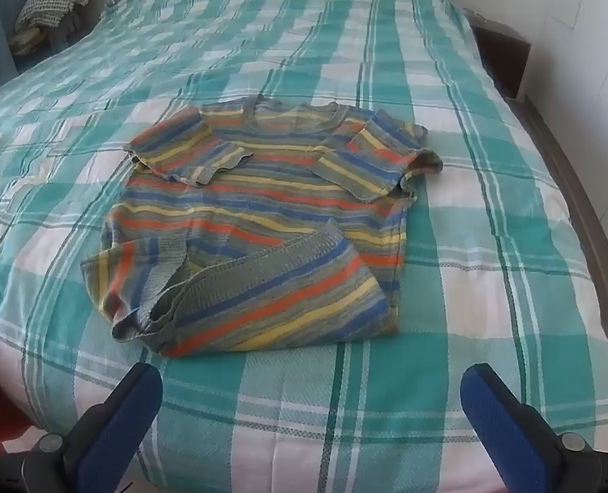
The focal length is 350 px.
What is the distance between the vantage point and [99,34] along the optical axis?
1.342m

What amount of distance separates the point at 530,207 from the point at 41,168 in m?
0.796

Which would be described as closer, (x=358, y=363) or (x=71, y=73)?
(x=358, y=363)

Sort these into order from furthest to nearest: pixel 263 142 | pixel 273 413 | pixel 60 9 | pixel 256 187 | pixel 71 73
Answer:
pixel 60 9 > pixel 71 73 > pixel 263 142 > pixel 256 187 > pixel 273 413

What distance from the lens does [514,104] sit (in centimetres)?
168.0

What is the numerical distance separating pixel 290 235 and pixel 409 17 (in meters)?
1.224

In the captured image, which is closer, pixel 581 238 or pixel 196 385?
pixel 196 385

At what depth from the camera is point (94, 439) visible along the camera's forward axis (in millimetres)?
65

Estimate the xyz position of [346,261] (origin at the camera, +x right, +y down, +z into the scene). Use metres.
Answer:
(0.041, 0.014, 0.338)

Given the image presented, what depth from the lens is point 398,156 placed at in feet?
1.419

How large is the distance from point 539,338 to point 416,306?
0.135 meters

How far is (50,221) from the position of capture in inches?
16.32

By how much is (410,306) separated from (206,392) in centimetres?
20.0

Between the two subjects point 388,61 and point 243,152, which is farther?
point 388,61

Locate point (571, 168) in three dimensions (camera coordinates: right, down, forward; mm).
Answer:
(1184, -365, 1208)

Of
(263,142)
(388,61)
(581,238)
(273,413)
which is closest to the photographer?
(273,413)

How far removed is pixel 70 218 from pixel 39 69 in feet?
4.147

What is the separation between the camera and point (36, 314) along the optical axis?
0.320 m

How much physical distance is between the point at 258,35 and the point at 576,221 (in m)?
1.359

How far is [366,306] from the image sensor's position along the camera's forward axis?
301 millimetres

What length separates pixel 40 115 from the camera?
2.181 ft

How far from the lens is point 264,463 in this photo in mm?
248

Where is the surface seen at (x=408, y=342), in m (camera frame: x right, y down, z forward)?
(0.092, 0.084, 0.294)
